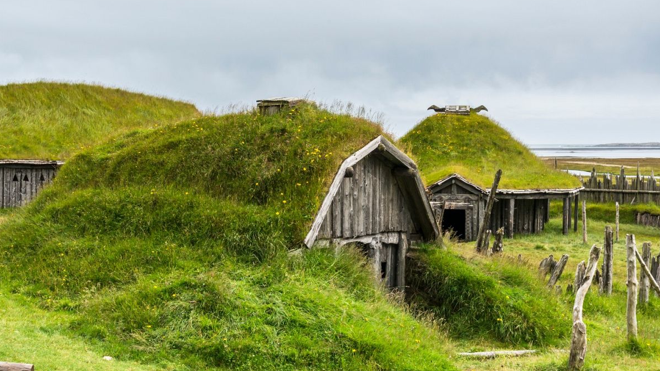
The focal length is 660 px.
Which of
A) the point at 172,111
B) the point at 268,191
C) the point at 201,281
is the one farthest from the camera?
the point at 172,111

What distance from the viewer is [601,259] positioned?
2479cm

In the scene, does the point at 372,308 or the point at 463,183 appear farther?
the point at 463,183

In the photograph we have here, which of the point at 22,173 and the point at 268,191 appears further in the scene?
the point at 22,173

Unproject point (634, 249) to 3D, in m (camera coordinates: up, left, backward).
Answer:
(-1.21, -5.74, -12.68)

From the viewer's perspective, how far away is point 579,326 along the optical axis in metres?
10.2

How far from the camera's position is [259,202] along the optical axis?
14.2 metres

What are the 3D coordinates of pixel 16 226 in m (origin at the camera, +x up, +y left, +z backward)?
(-1.01, 7.67, -15.99)

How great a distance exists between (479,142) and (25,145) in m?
23.8

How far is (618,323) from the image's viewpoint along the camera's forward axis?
15.0 meters

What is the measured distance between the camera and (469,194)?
2962 centimetres

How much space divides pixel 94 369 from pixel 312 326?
3.47m

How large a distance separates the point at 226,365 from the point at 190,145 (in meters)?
8.18

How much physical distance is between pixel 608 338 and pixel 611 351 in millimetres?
1384

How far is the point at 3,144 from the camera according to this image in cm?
3012

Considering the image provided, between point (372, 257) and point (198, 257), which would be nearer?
point (198, 257)

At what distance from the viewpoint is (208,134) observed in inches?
660

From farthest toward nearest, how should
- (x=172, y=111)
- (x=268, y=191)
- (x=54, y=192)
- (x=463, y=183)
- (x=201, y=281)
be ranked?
(x=172, y=111)
(x=463, y=183)
(x=54, y=192)
(x=268, y=191)
(x=201, y=281)

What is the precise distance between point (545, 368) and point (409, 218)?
6305 millimetres

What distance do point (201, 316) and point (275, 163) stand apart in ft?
16.5

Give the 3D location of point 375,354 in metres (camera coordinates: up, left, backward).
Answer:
(-2.53, -0.68, -9.94)

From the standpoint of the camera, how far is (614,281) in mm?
20367

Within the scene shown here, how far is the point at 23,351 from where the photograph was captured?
29.2 feet
